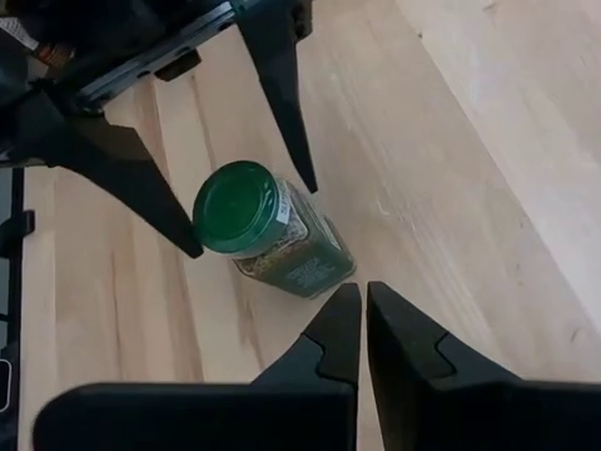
- Can you tell how far pixel x=567, y=107 is from the camera? No need to be exact.
- 9 in.
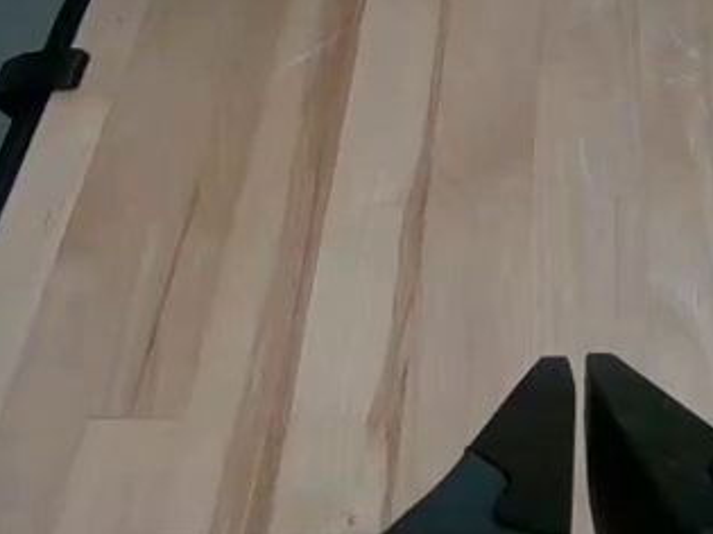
- Can you tell how far pixel x=632, y=107 is from the camera? No need to be exact.
- 12 in.
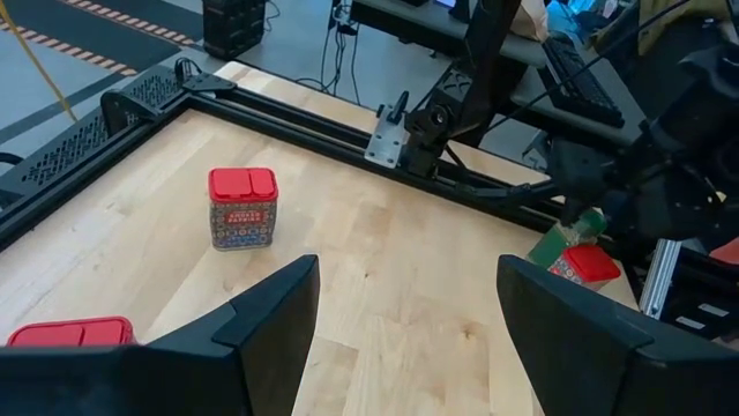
- Can you tell how far pixel x=97, y=31 is from the camera? No need to be exact.
- 87 in.
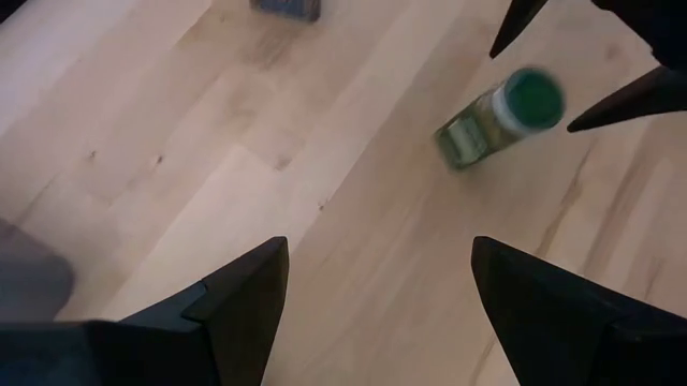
- Can you tell how far pixel x=494, y=47 is from the camera? No need to be exact.
- 8 in.
